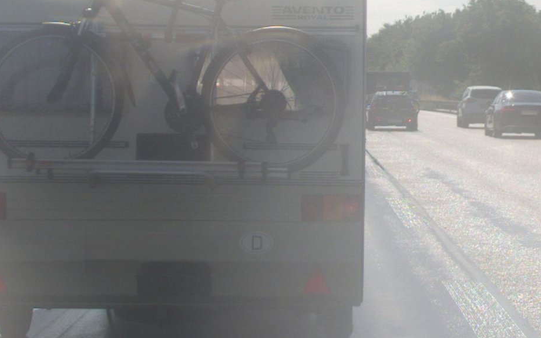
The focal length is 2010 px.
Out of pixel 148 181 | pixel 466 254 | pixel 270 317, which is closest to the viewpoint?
pixel 148 181

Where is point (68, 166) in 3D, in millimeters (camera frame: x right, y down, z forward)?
(-1001, -11, 10034)

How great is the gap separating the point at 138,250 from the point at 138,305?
0.30 m

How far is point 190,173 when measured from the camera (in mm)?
9633

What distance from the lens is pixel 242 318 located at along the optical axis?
10.6 metres

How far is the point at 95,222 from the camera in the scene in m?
10.0

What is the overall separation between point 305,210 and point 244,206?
1.00 feet

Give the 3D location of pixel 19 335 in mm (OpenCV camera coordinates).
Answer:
(-1261, 830, 10204)

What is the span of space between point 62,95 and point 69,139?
0.45m

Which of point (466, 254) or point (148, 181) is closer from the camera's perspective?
point (148, 181)

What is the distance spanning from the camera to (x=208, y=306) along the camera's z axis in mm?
10164

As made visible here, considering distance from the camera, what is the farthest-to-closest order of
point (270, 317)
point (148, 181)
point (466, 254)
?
point (466, 254), point (270, 317), point (148, 181)

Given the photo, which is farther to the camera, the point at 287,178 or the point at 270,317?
the point at 270,317

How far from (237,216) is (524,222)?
12.6m

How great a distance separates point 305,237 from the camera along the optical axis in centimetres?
1001

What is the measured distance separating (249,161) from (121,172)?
2.03 ft

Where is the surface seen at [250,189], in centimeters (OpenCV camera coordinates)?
(-10, 10, 997)

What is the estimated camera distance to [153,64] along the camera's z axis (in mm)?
10021

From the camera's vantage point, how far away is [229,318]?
1042 cm

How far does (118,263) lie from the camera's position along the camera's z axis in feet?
33.1

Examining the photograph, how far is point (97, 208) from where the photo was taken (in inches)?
394

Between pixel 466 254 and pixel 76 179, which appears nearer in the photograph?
pixel 76 179

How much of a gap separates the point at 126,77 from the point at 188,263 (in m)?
0.99
